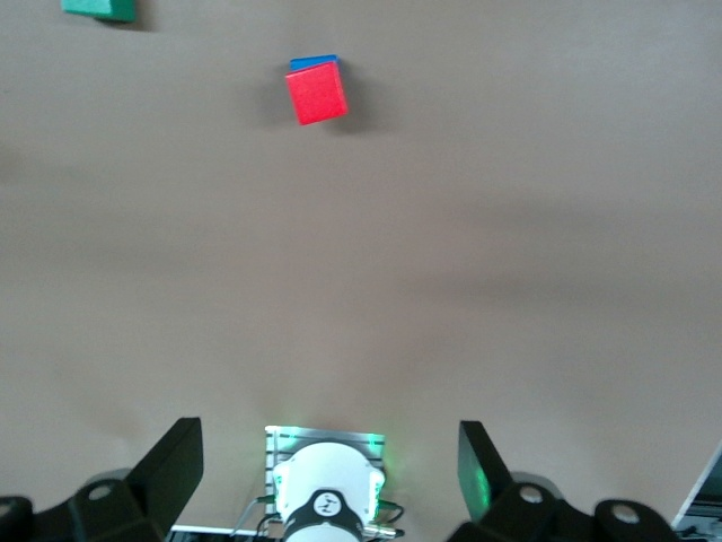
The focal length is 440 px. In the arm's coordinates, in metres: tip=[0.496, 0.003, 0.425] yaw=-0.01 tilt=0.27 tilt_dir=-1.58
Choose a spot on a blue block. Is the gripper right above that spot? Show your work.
Blue block: at (299, 62)
Spot straight below the gripper: (351, 194)
Gap right in the image ≈ -0.052 m
Gap up in the image ≈ 0.150 m
Image right, in the arm's axes = (cos(yaw), sin(yaw)) = (cos(-0.01), sin(-0.01)) = (1.000, -0.010)
Image up, in the arm's axes = (-sin(yaw), cos(yaw)) = (0.010, 1.000)
Move = gap right · image right + gap up · image up = -0.052 · (1.000, -0.010) + 0.150 · (0.010, 1.000) = (-0.050, 0.151) m
Goal = tip + move = (0.496, 0.003) + (-0.050, 0.151) = (0.446, 0.154) m
Length of the move = √((-0.050)² + 0.151²) = 0.159 m
Lined up (within 0.02 m)? 0.159 ≥ 0.02, so no
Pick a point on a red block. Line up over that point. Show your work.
Red block: at (314, 87)
Spot straight below the gripper: (351, 194)
Gap right in the image ≈ -0.033 m
Gap up in the image ≈ 0.126 m
Image right, in the arm's axes = (cos(yaw), sin(yaw)) = (cos(-0.01), sin(-0.01)) = (1.000, -0.010)
Image up, in the arm's axes = (-sin(yaw), cos(yaw)) = (0.010, 1.000)
Move = gap right · image right + gap up · image up = -0.033 · (1.000, -0.010) + 0.126 · (0.010, 1.000) = (-0.032, 0.126) m
Goal = tip + move = (0.496, 0.003) + (-0.032, 0.126) = (0.464, 0.129) m
Length of the move = √((-0.032)² + 0.126²) = 0.130 m
Lined up before moving (within 0.02 m)? 0.130 ≥ 0.02, so no
